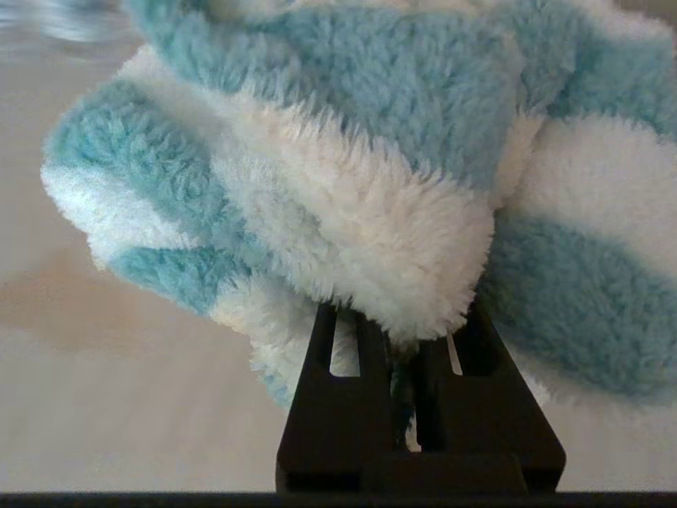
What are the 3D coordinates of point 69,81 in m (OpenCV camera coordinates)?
(-0.269, -0.173, 0.464)

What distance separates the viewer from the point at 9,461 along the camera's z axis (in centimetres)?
27.2

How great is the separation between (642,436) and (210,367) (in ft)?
0.914

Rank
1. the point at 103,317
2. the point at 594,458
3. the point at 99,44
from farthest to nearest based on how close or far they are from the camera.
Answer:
the point at 99,44
the point at 103,317
the point at 594,458

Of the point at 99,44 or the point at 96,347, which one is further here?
the point at 99,44

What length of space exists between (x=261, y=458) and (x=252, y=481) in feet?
0.044

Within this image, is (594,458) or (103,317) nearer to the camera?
(594,458)

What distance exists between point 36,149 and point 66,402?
0.793 ft

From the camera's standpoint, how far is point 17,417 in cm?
28.5

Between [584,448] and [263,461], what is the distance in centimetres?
19.6

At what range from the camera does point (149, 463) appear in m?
0.272

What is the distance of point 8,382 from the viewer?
0.296 meters

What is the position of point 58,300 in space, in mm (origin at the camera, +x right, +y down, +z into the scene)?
(-198, 33, 328)

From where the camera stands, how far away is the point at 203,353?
30.8 centimetres

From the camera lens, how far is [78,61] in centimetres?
44.4

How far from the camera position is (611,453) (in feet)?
0.875

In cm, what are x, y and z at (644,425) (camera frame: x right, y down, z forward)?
(19.3, 10.8, 27.4)

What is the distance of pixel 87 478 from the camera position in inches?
10.55

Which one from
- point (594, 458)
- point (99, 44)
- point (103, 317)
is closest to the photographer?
point (594, 458)

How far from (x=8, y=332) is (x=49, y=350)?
0.109ft

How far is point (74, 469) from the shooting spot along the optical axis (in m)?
0.271

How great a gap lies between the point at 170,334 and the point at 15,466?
0.364ft

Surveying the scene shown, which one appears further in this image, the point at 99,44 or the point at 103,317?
the point at 99,44
